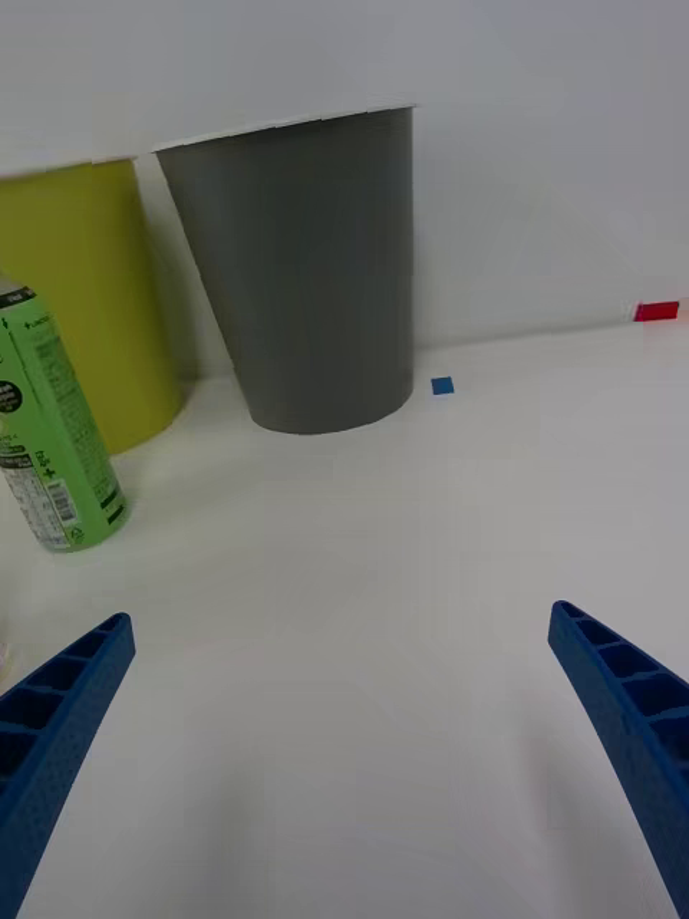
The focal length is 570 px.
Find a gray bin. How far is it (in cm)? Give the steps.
Location: (307, 263)
Edges: (284, 129), (334, 429)
Size in the image = √((334 - 284)² + (429 - 129)²) = 304 px
True size ≈ 22.2 cm
Distance = focal length × true size / size in the image = 570 × 22.2 / 304 = 41.6 cm
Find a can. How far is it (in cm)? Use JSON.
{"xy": [50, 448], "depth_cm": 34.0}
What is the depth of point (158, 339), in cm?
52.0
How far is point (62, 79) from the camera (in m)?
0.495
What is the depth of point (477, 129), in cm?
50.7
